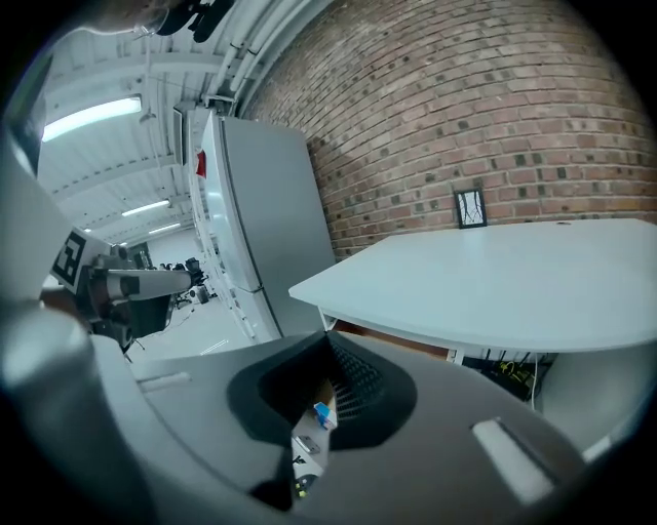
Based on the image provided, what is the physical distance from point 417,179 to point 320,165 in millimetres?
603

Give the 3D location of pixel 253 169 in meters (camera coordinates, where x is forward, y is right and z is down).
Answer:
(0.619, -0.347, -0.402)

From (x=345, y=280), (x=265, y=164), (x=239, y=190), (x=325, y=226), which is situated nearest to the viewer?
(x=345, y=280)

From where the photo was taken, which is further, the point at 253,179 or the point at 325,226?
the point at 325,226

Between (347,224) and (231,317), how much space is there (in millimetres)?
2149

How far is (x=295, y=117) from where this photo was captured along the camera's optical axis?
906 mm

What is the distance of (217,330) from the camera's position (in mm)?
1660

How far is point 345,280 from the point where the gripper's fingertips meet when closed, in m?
0.246

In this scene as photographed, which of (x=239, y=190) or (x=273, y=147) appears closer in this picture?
(x=239, y=190)

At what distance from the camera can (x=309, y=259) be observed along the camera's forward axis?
849 mm

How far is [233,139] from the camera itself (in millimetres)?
539

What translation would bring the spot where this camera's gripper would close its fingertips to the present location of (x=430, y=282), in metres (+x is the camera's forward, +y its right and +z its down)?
(0.129, 0.183, -0.008)

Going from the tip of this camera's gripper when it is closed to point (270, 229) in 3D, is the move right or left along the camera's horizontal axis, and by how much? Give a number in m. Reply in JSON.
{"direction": "left", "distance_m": 0.261}

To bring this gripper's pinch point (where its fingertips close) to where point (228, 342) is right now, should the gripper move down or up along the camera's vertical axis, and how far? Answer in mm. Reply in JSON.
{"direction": "down", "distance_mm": 895}

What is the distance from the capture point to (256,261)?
24.98 inches

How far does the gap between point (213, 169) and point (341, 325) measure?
81.4 cm

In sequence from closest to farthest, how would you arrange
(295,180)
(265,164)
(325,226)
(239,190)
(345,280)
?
(345,280), (239,190), (265,164), (295,180), (325,226)

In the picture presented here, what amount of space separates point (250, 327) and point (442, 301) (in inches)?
47.59

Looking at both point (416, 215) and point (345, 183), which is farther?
point (345, 183)

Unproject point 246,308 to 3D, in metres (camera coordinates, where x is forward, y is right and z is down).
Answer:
(0.810, -0.470, 0.299)

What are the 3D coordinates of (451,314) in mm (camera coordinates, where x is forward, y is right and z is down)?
(152, 149, 70)

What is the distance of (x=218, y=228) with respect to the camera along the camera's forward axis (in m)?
0.737

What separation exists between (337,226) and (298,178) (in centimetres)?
37.4

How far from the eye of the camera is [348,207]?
2.893 ft

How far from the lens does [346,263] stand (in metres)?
0.487

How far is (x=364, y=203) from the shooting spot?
2.624ft

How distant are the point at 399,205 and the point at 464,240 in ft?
1.194
